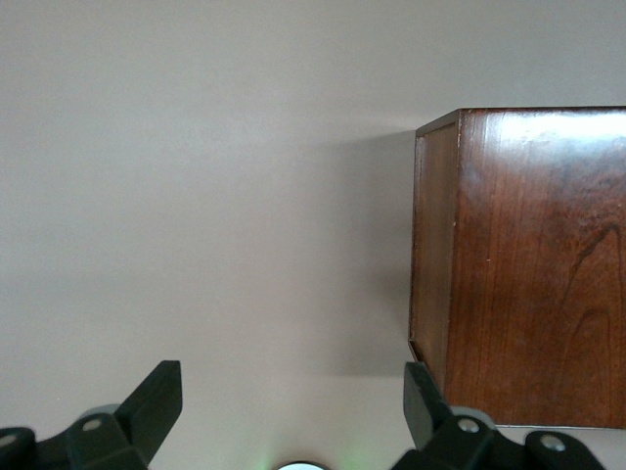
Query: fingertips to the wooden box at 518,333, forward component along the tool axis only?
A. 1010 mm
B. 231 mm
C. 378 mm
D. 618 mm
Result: B. 231 mm
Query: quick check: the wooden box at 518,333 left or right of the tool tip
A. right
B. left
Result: A. right
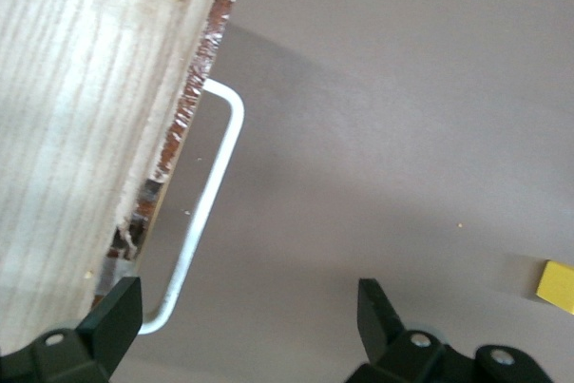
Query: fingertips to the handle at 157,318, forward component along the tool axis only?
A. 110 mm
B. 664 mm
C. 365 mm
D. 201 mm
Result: D. 201 mm
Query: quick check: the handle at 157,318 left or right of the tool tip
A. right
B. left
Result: B. left
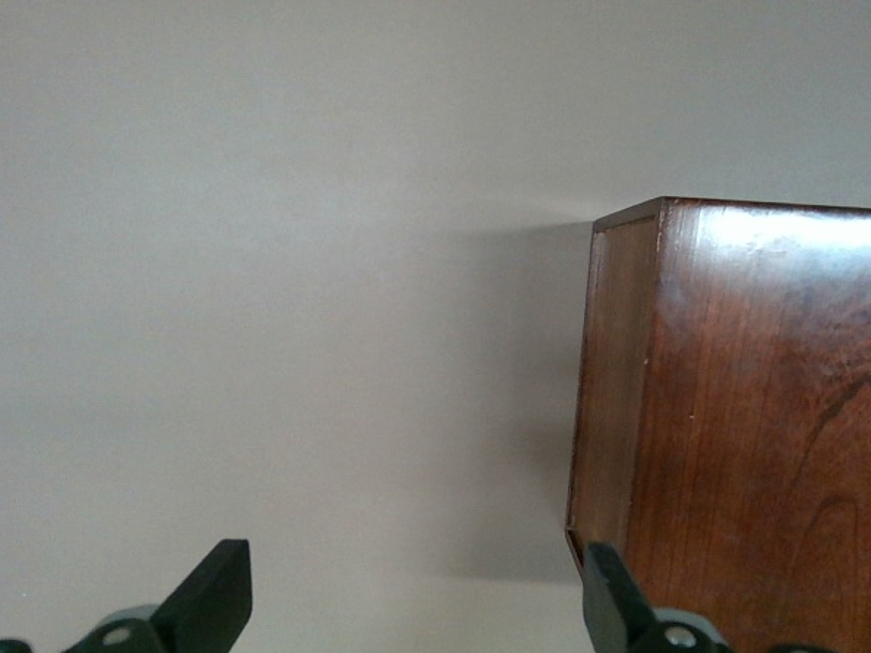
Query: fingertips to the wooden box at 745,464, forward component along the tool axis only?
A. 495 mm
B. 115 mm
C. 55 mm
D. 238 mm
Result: D. 238 mm
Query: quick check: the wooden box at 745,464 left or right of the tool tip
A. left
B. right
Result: B. right
